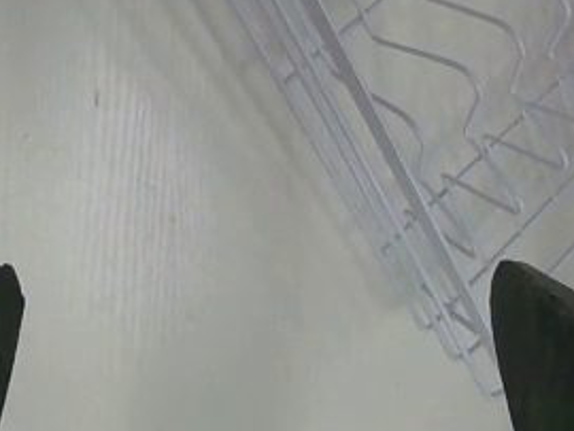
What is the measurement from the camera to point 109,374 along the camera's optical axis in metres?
0.380

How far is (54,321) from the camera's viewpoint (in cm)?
35.8

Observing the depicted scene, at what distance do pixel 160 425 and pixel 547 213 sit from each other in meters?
0.268

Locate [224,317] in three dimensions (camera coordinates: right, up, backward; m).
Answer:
(-0.031, -0.049, -0.406)

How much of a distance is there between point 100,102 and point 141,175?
0.038 metres

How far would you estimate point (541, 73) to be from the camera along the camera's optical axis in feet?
1.580

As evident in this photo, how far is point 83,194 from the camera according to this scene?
350 millimetres

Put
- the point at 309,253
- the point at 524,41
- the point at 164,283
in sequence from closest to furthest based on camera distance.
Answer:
the point at 164,283
the point at 309,253
the point at 524,41

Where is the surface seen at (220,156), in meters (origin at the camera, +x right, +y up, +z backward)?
(-0.031, 0.028, -0.381)

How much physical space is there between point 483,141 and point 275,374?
0.174m

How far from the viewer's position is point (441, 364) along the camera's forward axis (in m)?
0.500

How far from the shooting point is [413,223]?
0.457 meters

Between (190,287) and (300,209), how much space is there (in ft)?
0.223

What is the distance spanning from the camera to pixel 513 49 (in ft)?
1.525

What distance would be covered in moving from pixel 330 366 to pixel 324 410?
26mm

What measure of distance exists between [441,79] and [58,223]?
8.44 inches

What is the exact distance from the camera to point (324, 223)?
424 millimetres

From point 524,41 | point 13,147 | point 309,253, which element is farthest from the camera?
point 524,41

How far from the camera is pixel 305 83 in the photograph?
395 mm

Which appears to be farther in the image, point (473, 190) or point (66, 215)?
point (473, 190)

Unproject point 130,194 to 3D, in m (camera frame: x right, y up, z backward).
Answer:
(-0.069, 0.010, -0.361)

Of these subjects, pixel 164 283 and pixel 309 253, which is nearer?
pixel 164 283
